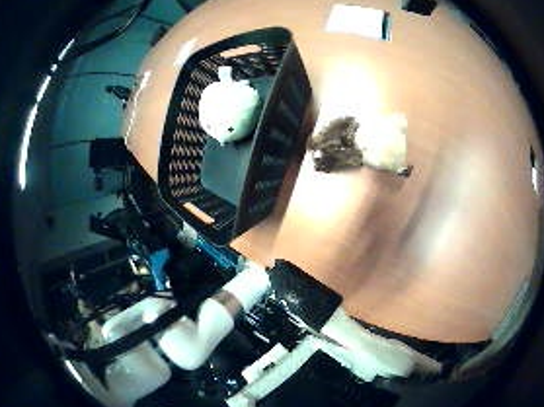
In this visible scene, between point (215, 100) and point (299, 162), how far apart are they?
7.83 inches

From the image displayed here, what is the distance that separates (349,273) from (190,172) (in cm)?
48.5

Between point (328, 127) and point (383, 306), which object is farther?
point (383, 306)

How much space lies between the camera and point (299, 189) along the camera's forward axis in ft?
0.962

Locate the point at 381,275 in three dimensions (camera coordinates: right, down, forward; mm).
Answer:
(222, 148, 232)

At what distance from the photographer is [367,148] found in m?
0.166

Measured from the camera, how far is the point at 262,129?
16.4 cm

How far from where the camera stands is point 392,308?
0.219m

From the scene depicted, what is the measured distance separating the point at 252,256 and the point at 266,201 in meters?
0.194

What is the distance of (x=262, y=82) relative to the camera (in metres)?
0.284

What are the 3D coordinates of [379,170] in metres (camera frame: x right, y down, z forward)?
(0.185, -0.059, 0.214)

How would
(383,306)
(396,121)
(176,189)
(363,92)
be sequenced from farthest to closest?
(176,189) > (383,306) > (363,92) > (396,121)

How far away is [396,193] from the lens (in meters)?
0.204

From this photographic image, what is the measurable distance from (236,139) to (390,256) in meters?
0.390

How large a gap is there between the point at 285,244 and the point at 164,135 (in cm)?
39.1

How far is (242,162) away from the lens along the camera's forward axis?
0.344 m

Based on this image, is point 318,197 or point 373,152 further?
point 318,197

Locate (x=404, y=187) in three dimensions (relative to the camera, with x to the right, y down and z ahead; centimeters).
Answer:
(22.9, -2.9, 19.5)

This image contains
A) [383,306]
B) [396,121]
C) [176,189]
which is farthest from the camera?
[176,189]

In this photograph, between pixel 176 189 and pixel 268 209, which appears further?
pixel 176 189

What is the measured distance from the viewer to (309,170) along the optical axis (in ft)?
0.909

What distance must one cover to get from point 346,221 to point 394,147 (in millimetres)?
157

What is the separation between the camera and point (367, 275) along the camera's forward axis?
0.808ft
